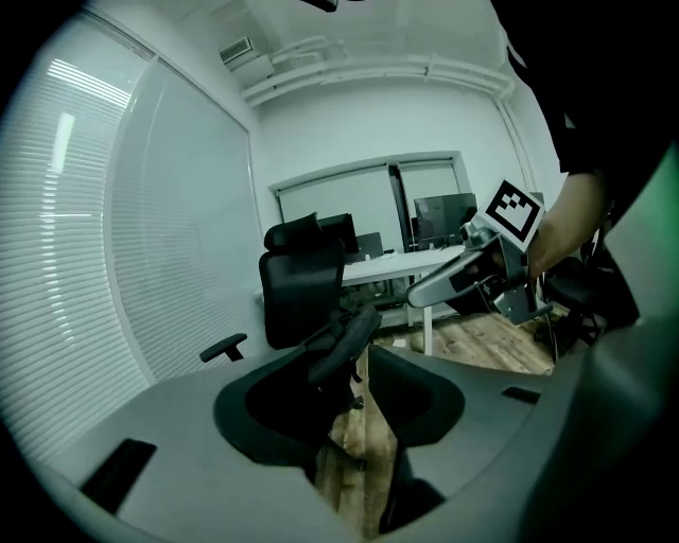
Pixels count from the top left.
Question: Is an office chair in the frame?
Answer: yes

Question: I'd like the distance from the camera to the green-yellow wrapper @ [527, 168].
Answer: I don't see any green-yellow wrapper in this image.

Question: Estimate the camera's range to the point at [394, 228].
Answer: It's about 181 centimeters away.

